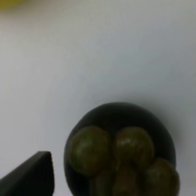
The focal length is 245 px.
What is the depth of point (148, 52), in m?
0.163
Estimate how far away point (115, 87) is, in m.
0.168
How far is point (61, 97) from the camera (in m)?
0.171
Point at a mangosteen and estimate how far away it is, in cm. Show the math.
Pixel: (120, 151)
Endpoints: (115, 141), (153, 151)
Size in the image = sqrt((153 - 115)^2 + (151 - 141)^2) = 39 px
Actual size: about 2.0 cm
Depth = focal length * actual size / size in the image = 245 * 2.0 / 39 = 12.6 cm
